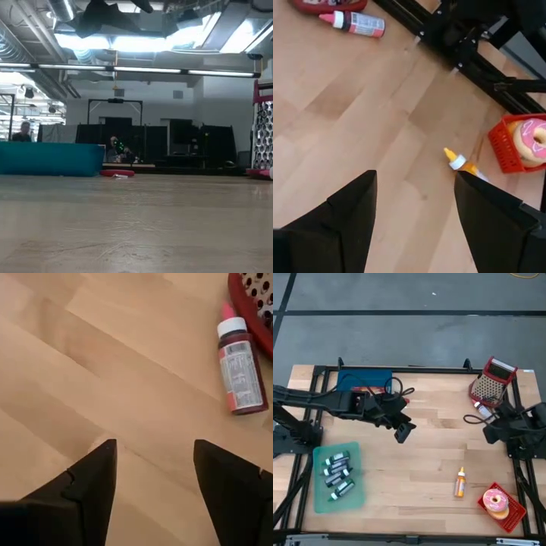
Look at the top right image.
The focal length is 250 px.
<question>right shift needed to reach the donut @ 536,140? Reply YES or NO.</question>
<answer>YES</answer>
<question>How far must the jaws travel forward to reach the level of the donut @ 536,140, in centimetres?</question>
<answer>32</answer>
